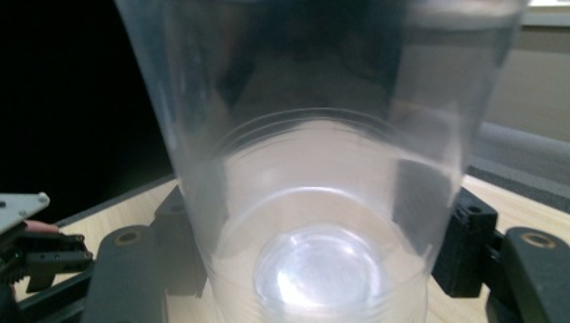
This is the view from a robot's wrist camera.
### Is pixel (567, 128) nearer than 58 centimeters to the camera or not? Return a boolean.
false

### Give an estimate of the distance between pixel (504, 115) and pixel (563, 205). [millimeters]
about 498 millimeters

